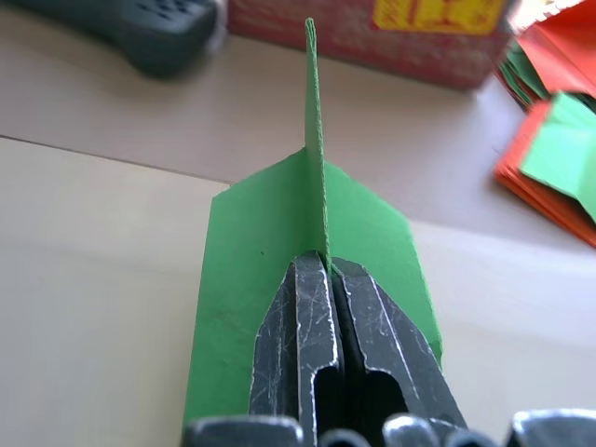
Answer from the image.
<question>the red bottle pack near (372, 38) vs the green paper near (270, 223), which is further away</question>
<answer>That would be the red bottle pack.</answer>
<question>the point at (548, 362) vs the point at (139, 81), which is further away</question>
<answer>That would be the point at (139, 81).</answer>
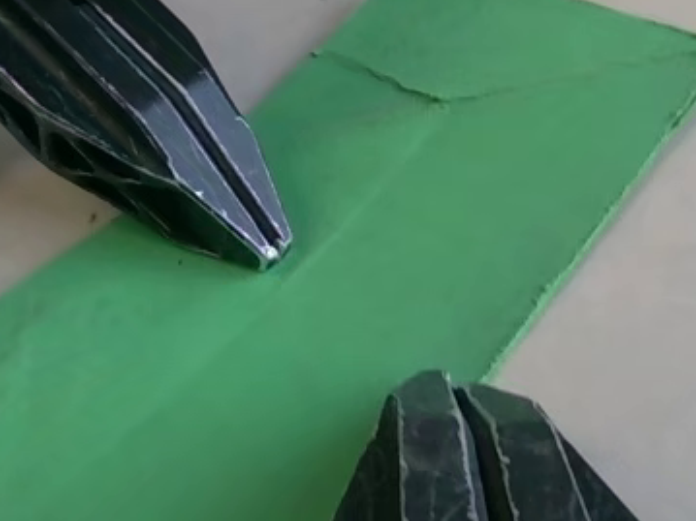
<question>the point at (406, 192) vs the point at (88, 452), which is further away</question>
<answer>That would be the point at (406, 192).</answer>
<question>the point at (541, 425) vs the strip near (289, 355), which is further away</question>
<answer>That would be the strip near (289, 355).</answer>
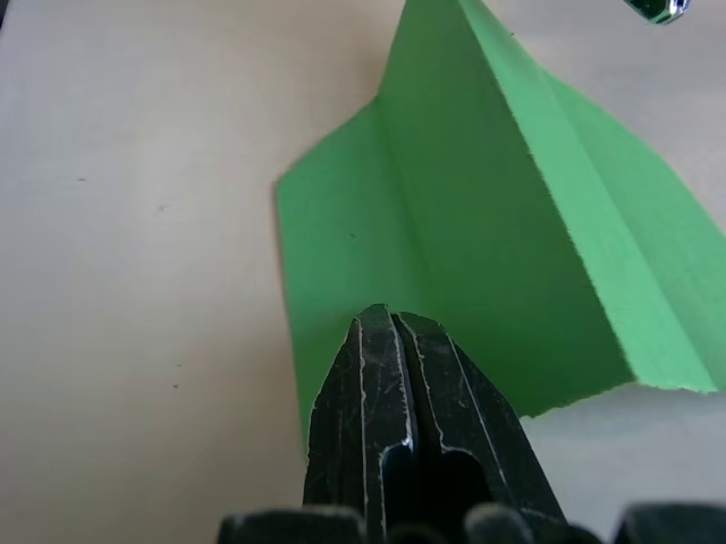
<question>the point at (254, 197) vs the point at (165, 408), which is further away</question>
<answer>That would be the point at (254, 197).</answer>
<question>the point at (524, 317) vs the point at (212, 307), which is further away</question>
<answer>That would be the point at (212, 307).</answer>
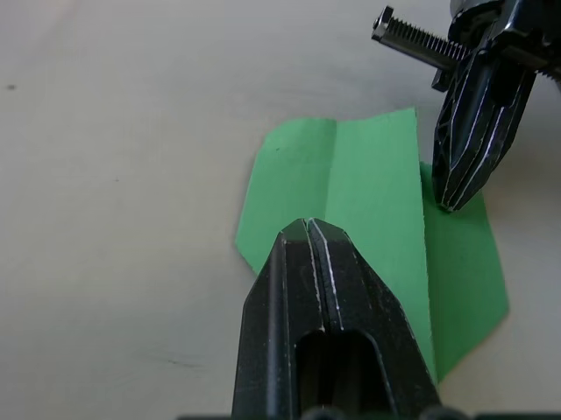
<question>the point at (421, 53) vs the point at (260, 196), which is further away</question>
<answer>That would be the point at (421, 53).</answer>
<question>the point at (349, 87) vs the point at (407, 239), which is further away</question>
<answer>That would be the point at (349, 87).</answer>
